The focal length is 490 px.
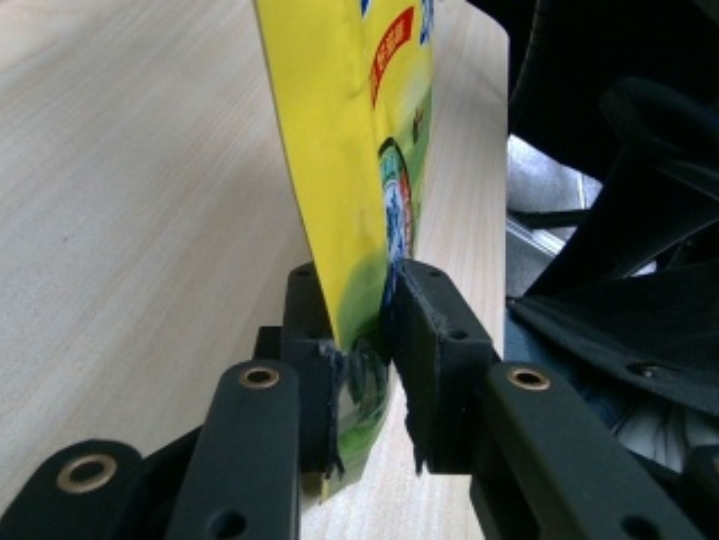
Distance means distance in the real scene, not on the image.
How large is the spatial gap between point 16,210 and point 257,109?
11.8 centimetres

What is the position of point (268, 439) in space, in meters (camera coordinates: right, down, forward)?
(-0.011, 0.021, 0.059)

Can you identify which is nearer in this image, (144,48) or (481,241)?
(144,48)

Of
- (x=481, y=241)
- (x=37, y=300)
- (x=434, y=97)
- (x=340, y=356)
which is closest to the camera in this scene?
(x=340, y=356)

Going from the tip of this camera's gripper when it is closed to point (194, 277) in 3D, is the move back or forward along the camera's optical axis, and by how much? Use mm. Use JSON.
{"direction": "forward", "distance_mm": 51}

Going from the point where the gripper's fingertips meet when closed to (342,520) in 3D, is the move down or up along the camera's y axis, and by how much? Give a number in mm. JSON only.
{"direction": "down", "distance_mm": 66}

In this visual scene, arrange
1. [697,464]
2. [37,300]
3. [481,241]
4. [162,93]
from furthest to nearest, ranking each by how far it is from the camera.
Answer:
[481,241] > [162,93] > [37,300] > [697,464]

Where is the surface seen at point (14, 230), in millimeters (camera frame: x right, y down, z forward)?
(-108, -12, 144)

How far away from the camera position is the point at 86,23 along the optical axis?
0.21 meters

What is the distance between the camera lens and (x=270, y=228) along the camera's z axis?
0.636ft

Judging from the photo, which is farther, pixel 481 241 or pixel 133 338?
pixel 481 241

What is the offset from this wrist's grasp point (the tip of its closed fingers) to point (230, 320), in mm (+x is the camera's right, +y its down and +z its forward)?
(-45, 10, 49)

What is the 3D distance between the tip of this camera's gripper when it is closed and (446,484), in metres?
0.09

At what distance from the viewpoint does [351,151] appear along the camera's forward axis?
2.86 inches

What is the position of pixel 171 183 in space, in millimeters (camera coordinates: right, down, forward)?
(-72, -33, 183)

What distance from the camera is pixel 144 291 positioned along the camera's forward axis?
154 millimetres

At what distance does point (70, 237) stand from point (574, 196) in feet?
5.93

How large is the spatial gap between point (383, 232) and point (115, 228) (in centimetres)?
11.4

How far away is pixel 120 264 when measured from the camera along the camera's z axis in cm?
15.5

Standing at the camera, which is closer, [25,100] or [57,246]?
[57,246]

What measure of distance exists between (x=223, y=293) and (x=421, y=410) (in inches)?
4.02

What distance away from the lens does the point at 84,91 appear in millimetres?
187

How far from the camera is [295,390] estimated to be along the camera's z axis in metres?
0.07

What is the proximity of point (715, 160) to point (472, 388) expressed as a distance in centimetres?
37.9

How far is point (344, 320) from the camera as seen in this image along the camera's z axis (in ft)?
0.28

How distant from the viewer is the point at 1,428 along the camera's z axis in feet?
0.38

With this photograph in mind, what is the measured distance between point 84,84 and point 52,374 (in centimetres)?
12.4
